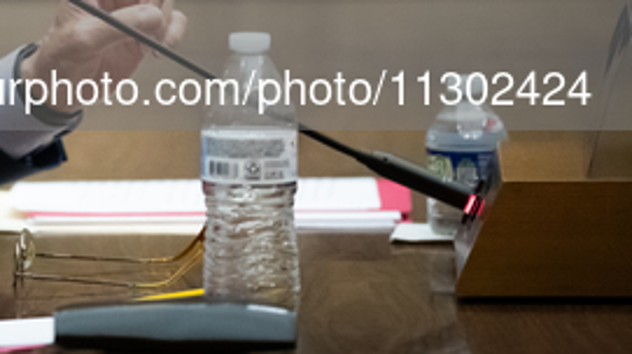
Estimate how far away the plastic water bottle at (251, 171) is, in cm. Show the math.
Edges: (247, 32), (251, 300)
Physical size across the view: about 16.4 cm
Size in the image = sqrt((251 - 247)^2 + (300 - 32)^2) = 268 px
Focal length: about 5680 px
Distance = focal length * physical size / size in the image = 5680 * 16.4 / 268 = 347.6 cm
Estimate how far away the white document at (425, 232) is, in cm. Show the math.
Edges: (390, 233), (453, 233)
Physical size across the view: about 4.0 cm
Size in the image = 453 - 390 = 63 px
Distance = focal length * physical size / size in the image = 5680 * 4.0 / 63 = 360.6 cm
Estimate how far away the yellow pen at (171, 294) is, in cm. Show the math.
Edges: (138, 301), (204, 291)
Physical size across the view: about 4.1 cm
Size in the image = sqrt((204 - 138)^2 + (301 - 291)^2) = 67 px
Distance = focal length * physical size / size in the image = 5680 * 4.1 / 67 = 347.6 cm
